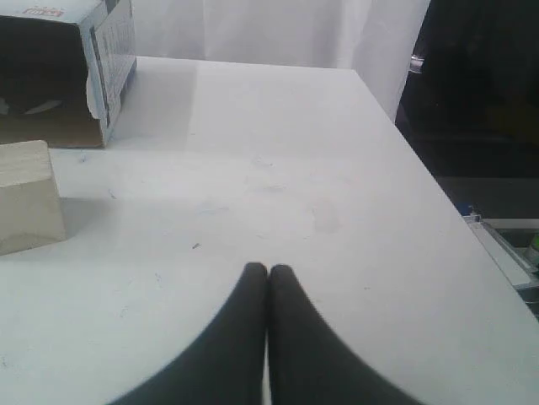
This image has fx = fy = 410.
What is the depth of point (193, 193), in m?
0.404
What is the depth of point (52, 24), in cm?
37.2
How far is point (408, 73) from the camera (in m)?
0.767
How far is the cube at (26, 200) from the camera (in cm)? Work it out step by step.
True size ≈ 8.5 cm
Edge pixels: (19, 142), (33, 247)
Apparent size = sqrt((33 - 19)^2 + (247 - 142)^2) = 106 px
Distance = focal length * true size / apparent size = 410 * 8.5 / 106 = 32.9 cm
